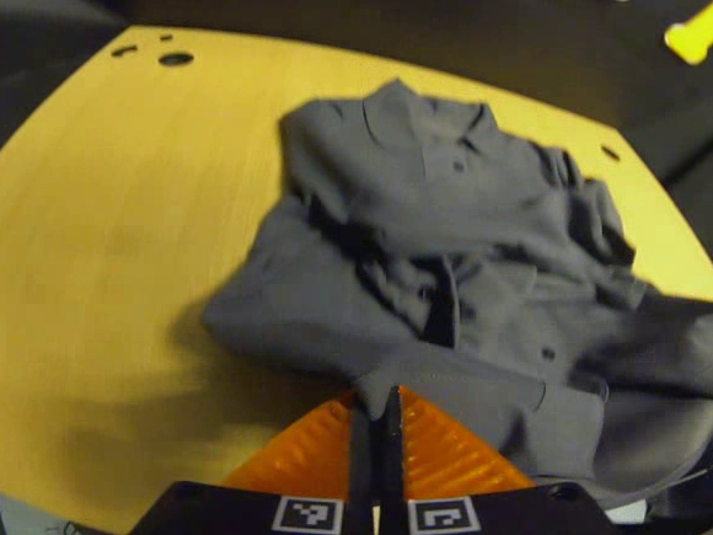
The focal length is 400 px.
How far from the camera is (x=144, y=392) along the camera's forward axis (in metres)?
0.238

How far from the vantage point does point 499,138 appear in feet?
1.742

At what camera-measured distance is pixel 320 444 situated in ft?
0.350

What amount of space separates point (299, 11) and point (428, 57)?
236 mm

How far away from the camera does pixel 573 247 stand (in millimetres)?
369

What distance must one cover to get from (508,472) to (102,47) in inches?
29.20

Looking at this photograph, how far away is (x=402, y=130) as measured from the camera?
1.561 feet

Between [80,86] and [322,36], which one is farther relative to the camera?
[322,36]

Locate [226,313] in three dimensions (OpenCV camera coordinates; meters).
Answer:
(-0.084, 0.035, 0.246)

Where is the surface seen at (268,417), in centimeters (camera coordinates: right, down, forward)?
(-6.2, 12.1, 25.4)

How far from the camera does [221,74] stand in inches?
18.54

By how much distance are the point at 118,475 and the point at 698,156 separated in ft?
4.224

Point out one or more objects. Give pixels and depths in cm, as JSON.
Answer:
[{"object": "yellow counter", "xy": [84, 266], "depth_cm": 27.4}]

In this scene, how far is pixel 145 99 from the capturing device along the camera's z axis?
408 millimetres

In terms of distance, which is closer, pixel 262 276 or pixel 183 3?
pixel 262 276

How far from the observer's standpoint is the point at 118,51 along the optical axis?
45.1 cm

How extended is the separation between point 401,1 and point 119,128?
1.447ft

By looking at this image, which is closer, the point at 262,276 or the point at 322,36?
the point at 262,276
